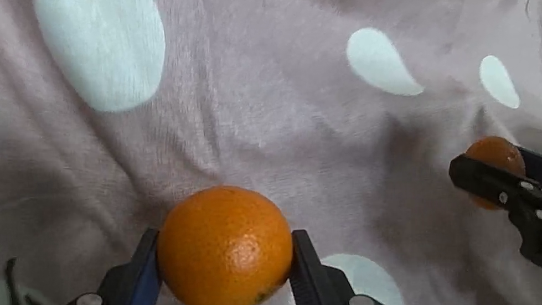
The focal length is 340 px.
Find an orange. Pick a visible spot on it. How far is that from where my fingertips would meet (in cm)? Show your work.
Where the fingertips would meet: at (229, 242), depth ~ 13.1 cm
Orange: at (224, 249), depth ~ 9.2 cm
Ahead = object depth - fingertip depth = 9.2 - 13.1 = -3.9 cm
Right of the fingertips ~ -0.1 cm
Down from the fingertips ~ -0.8 cm
Straight-line distance = sqrt(ahead**2 + right**2 + down**2) = sqrt((-3.9)**2 + (-0.1)**2 + (-0.8)**2) = 4.0 cm
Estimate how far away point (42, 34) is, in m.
0.118
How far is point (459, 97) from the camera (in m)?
0.223
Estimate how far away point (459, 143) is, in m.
0.217
